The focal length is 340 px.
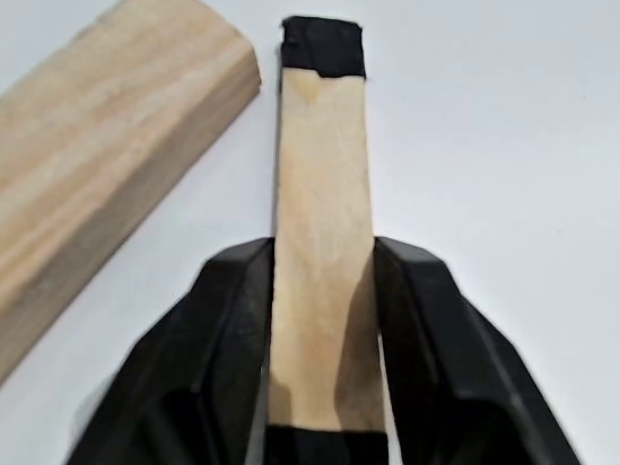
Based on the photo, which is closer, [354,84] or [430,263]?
[430,263]

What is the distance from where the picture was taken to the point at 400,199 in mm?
105

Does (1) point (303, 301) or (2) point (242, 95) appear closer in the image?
(1) point (303, 301)

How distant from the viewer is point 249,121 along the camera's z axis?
112 mm

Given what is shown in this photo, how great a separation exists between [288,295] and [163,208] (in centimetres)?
4.7

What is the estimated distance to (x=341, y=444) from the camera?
0.244ft

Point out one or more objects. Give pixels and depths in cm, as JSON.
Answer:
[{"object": "thin crossbar", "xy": [323, 174], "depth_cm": 10.0}]

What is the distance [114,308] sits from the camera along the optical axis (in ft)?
0.300

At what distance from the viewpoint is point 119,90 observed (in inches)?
3.68

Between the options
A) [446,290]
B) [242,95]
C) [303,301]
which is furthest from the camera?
[242,95]

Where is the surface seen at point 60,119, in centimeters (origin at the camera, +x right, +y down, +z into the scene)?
(-6.4, -2.9, 8.9)

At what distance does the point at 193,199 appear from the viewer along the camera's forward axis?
10.3 cm

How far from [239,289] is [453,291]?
1.62 inches

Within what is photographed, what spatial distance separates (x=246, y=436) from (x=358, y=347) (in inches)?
1.21

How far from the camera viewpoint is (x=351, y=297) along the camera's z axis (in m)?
0.086

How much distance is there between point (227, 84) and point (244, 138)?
1.6 cm

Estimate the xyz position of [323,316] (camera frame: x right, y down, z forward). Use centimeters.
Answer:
(0.3, 2.1, 8.4)

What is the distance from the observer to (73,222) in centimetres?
8.0
